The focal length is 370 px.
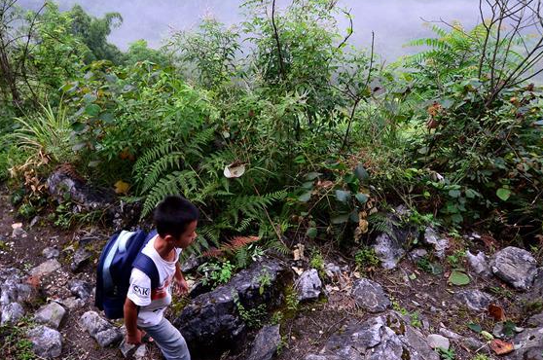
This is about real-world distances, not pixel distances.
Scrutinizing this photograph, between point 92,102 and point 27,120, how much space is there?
2.27 meters

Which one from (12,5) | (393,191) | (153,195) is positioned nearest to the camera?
(153,195)

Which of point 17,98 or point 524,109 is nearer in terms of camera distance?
point 524,109

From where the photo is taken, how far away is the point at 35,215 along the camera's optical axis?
381cm

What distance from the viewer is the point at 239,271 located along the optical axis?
2.99m

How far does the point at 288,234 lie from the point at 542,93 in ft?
9.29

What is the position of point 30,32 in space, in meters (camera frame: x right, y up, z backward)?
(-3.63, 2.21, -5.26)

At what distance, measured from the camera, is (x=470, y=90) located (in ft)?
12.5

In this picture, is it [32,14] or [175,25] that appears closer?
[175,25]

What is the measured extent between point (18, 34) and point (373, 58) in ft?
16.8

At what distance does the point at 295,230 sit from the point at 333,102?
53.1 inches

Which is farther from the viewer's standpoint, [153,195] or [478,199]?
[478,199]

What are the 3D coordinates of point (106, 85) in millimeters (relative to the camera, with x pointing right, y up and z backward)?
(-1664, 945, -3574)

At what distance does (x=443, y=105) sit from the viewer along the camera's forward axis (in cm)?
370

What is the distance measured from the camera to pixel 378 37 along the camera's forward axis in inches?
164

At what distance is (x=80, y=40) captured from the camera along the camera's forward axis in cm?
599

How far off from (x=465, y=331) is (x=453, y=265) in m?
0.66

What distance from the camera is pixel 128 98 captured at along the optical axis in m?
3.53

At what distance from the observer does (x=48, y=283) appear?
3134mm

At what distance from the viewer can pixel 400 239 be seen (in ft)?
11.3

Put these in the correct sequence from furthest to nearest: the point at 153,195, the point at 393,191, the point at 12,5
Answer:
1. the point at 12,5
2. the point at 393,191
3. the point at 153,195

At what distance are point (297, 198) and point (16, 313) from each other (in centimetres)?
251

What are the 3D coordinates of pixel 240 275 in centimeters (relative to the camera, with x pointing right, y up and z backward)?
(-26, -77, -294)
